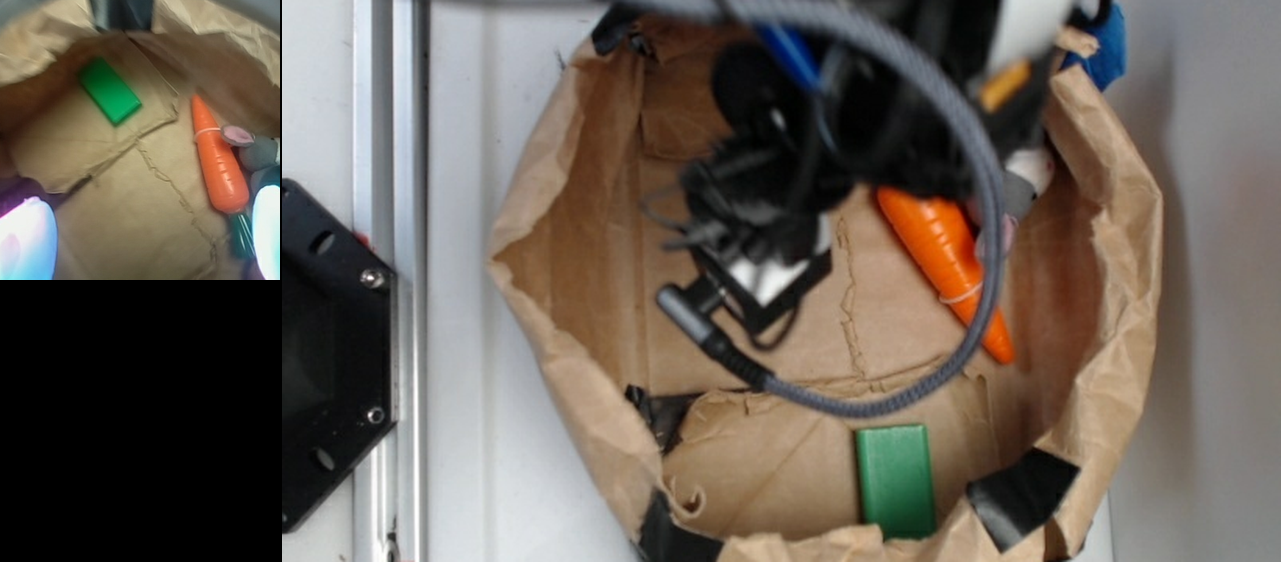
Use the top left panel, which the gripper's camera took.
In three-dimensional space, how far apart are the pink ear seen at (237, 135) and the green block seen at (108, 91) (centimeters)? 11.1 cm.
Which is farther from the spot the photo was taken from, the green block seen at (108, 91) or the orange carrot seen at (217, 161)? The green block.
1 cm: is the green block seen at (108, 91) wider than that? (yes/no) Yes.
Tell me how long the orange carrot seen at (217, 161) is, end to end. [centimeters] 9.3 cm.
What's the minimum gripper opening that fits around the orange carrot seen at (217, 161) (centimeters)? 2.6 cm.
